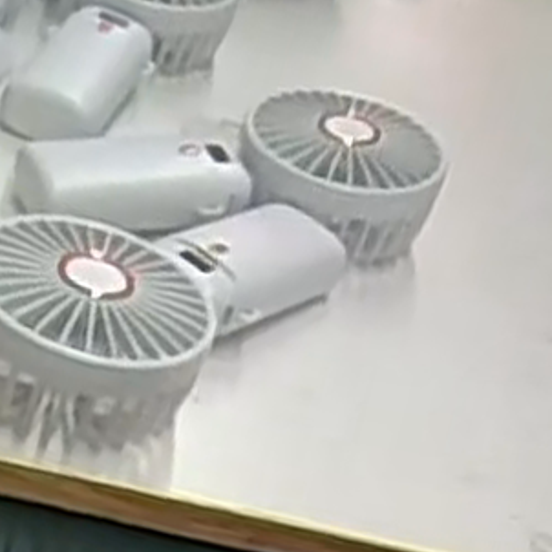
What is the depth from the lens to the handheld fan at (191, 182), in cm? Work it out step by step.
Edges: (27, 146), (435, 204)
Actual size parallel to the image plane ~ 17.9 cm
Size in the image = sqrt((435 - 27)**2 + (204 - 146)**2) = 412 px
Focal length ~ 1370 px
Depth = focal length * actual size / size in the image = 1370 * 17.9 / 412 = 59.5 cm
